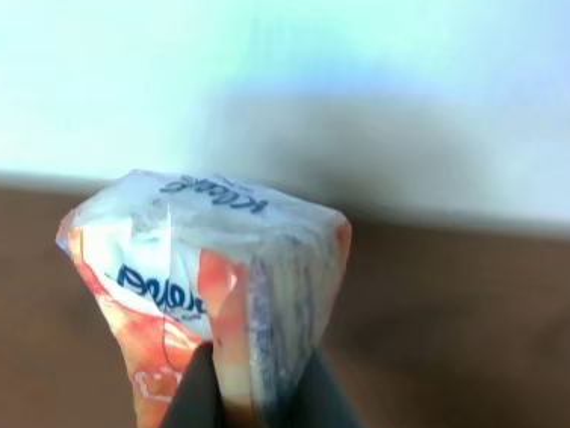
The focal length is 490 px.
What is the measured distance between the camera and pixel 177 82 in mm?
369

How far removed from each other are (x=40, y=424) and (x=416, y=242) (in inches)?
11.86

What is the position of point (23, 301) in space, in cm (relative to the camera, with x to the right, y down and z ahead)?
(-19.4, 6.5, 34.8)

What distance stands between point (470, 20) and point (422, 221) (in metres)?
0.158

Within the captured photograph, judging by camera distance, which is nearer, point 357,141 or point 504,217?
point 357,141

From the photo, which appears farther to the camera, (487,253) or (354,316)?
(487,253)

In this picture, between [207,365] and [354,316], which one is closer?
[207,365]

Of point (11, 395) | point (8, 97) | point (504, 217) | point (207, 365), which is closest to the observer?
point (207, 365)

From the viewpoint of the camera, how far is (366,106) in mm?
377

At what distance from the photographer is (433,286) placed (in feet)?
1.243

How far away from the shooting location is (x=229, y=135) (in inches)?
15.77

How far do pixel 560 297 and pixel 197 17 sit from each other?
335mm

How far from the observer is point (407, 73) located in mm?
358

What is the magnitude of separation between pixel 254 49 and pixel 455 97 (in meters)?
0.152

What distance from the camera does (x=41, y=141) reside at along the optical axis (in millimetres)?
412

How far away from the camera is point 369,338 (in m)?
0.354

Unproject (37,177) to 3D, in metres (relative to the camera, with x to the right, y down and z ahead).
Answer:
(-0.224, -0.033, 0.425)

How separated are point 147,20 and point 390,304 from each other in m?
0.270

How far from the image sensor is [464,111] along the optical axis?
37.7 cm

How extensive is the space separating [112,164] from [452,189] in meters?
0.295

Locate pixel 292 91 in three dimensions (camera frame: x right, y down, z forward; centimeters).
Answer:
(0.5, -9.3, 37.1)

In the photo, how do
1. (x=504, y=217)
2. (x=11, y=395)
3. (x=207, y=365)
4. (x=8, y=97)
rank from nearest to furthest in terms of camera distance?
(x=207, y=365)
(x=11, y=395)
(x=8, y=97)
(x=504, y=217)

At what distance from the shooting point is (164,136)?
404mm
